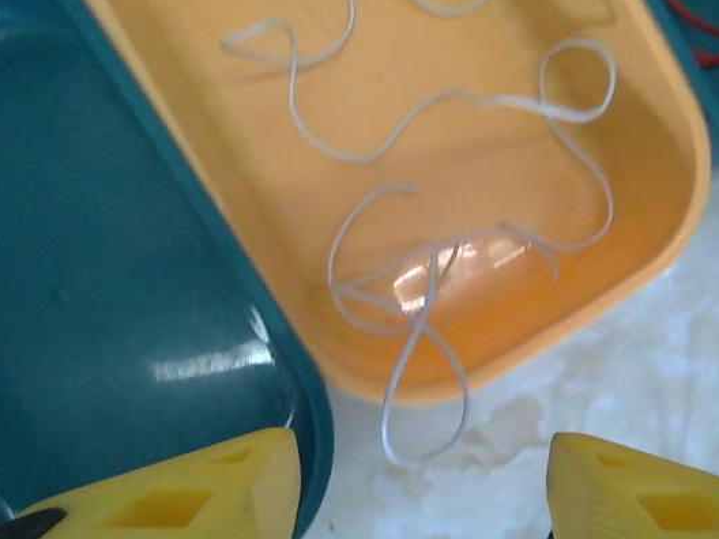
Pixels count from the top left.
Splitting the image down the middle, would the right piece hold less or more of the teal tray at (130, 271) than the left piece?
less

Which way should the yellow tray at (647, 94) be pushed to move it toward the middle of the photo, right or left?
left

